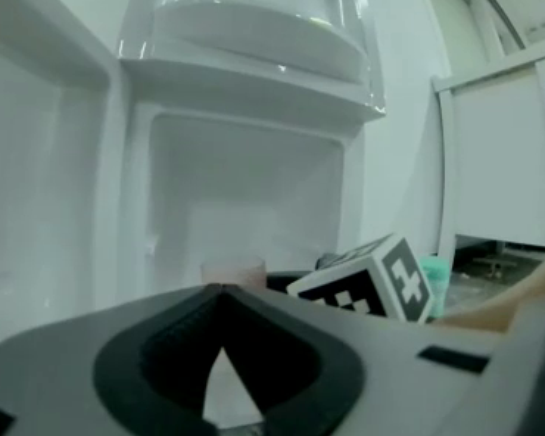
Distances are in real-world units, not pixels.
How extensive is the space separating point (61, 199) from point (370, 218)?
65.3 cm

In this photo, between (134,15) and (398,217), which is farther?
(398,217)

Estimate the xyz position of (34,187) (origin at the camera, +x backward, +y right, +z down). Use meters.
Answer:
(-0.095, -0.155, -0.013)

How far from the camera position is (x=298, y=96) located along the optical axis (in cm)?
20.4

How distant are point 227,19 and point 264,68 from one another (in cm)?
5.2

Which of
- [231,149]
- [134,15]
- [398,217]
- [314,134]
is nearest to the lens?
[134,15]

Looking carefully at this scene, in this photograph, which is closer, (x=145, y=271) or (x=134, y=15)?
(x=134, y=15)

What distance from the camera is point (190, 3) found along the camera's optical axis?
0.115 metres

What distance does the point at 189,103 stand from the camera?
7.24 inches

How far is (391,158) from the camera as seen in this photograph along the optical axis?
628 mm

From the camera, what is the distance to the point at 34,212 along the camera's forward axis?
0.098 meters

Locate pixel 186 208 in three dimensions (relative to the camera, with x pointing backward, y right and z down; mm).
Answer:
(-350, -142, -13)

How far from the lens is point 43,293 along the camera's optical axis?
0.109 m

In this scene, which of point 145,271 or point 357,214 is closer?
point 145,271

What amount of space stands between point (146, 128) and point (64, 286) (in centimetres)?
15.5

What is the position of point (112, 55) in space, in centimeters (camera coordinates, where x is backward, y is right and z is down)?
(-11.0, -11.7, -12.1)

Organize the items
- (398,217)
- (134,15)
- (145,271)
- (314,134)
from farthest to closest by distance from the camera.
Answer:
(398,217), (314,134), (145,271), (134,15)

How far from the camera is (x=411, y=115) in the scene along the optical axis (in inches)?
26.07

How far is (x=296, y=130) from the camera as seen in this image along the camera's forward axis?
0.238 meters

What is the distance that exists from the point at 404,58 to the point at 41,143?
987mm

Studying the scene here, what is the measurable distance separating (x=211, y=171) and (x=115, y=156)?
0.213 meters

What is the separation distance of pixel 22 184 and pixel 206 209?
0.285 m

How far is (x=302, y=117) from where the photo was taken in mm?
235
